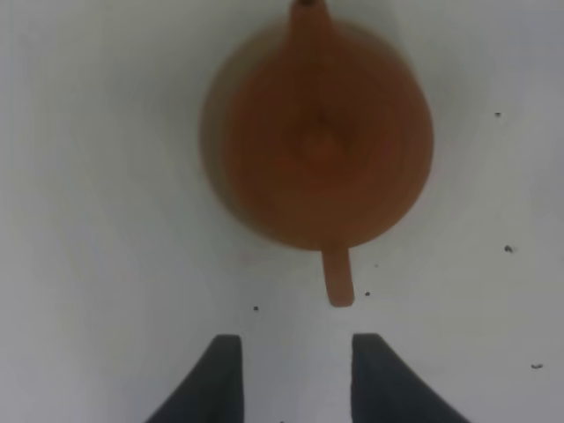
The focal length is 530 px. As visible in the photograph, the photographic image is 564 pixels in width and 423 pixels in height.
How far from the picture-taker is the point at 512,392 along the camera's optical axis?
0.956 ft

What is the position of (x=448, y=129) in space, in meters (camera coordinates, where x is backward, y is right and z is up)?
(-0.274, 0.085, 0.041)

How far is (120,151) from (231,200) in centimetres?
6.6

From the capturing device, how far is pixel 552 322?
0.930 ft

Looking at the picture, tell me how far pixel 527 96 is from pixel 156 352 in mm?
242

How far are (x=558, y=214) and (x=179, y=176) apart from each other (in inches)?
7.79

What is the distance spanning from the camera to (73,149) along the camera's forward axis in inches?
11.63

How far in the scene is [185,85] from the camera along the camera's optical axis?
11.17 inches

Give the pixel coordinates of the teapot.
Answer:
(322, 145)

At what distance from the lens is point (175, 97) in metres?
0.285

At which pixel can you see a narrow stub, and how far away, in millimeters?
(337, 278), 291 millimeters

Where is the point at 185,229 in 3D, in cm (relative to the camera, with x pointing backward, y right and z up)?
(-29.5, -5.3, -1.1)

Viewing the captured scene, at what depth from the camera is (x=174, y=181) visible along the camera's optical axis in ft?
0.958

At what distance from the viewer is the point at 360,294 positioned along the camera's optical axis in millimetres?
291

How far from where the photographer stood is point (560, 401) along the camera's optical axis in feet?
0.950

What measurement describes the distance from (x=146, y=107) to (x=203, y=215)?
6.5 cm
